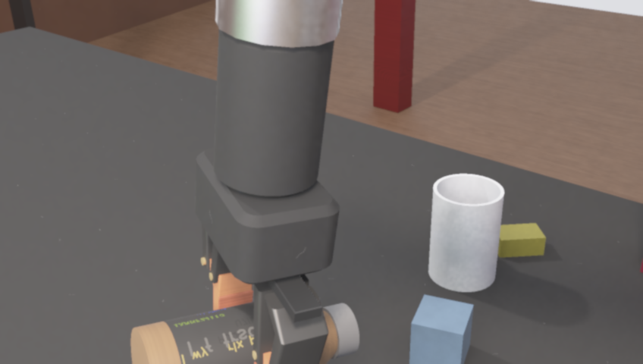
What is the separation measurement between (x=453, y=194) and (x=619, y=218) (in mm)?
229

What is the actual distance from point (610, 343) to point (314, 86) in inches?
17.24

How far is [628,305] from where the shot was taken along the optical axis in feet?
2.18

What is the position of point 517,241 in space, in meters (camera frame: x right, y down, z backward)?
(0.199, 0.061, -0.734)

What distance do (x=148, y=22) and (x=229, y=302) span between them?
481.0cm

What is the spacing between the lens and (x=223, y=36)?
0.30 m

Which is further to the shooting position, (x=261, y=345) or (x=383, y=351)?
(x=383, y=351)

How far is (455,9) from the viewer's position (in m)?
5.11

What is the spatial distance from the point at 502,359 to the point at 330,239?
1.076 ft

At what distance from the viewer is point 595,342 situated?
0.62m

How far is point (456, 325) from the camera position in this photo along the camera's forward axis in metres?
0.58

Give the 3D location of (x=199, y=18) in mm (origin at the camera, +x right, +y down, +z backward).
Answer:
(-845, -1134, -5009)

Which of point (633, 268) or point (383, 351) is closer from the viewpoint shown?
point (383, 351)

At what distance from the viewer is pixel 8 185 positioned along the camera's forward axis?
910 mm

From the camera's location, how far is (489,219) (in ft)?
2.15

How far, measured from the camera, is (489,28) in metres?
4.64

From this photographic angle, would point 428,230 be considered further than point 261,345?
Yes

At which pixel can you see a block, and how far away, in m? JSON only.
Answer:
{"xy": [521, 240], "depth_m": 0.734}
